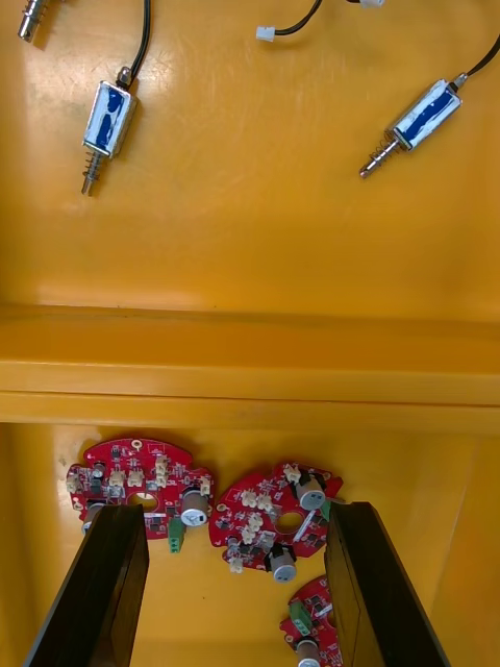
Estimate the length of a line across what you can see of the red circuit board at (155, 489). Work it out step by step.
Actual size ≈ 9.0 cm
Edges: (71, 467), (212, 505)
Size in pixels = √((212 − 71)² + (505 − 467)²) = 146 px
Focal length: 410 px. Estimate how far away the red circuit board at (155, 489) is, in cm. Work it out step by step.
Depth = focal length × actual size ÷ size in pixels = 410 × 9.0 ÷ 146 = 25.3 cm
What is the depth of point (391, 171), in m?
0.213
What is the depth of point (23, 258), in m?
0.222
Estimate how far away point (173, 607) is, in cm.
30.1
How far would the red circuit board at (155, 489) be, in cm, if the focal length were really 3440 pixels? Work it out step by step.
Depth = focal length × actual size ÷ size in pixels = 3440 × 9.0 ÷ 146 = 212.1 cm
